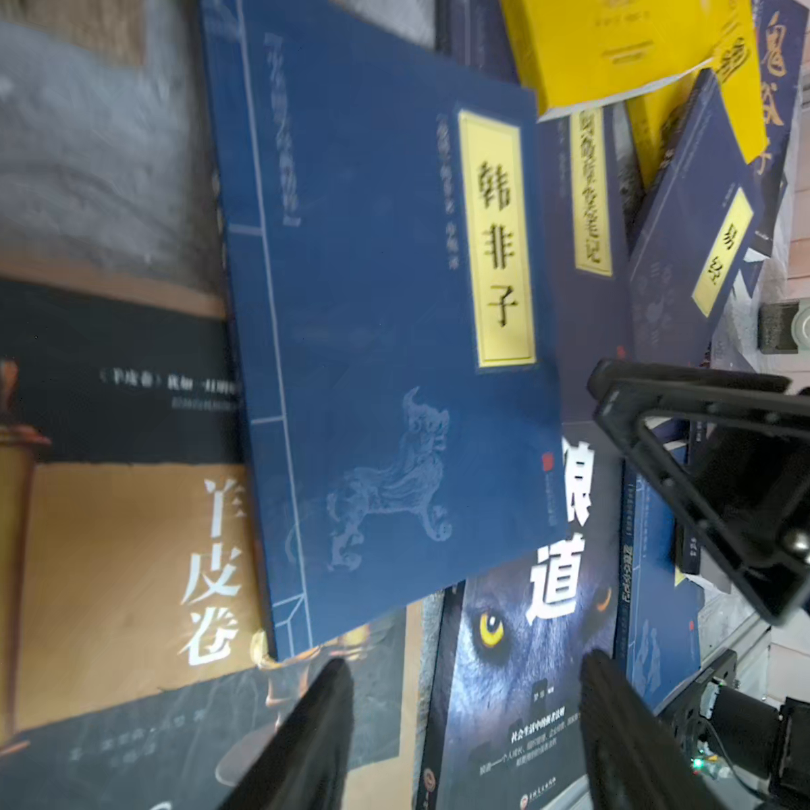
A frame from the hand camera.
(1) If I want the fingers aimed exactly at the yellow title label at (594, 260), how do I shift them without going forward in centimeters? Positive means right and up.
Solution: [+7.0, +4.6]
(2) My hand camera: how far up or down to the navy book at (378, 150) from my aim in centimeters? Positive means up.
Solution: +9.3
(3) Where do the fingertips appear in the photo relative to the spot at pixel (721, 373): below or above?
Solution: Below
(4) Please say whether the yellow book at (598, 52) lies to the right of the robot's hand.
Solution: Yes
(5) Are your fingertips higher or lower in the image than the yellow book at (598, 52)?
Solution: Lower
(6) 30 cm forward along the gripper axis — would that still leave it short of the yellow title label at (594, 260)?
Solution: No
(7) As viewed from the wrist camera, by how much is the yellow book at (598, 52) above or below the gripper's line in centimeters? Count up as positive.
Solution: +13.8
